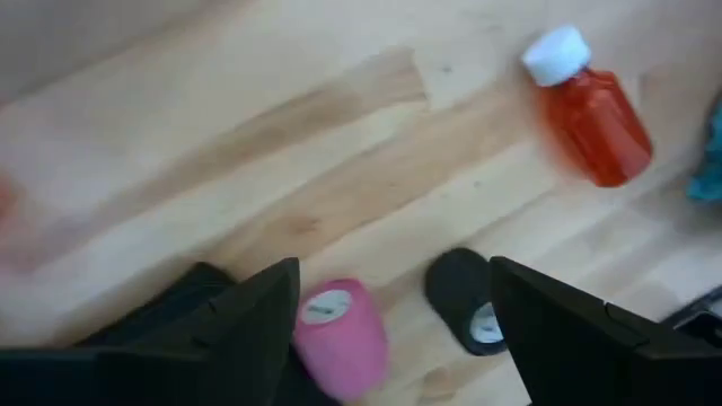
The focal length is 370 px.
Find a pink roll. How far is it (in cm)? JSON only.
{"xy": [340, 334], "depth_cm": 19.8}
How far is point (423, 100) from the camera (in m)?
0.213
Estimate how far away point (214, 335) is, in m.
0.061
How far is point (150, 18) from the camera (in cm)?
16.7
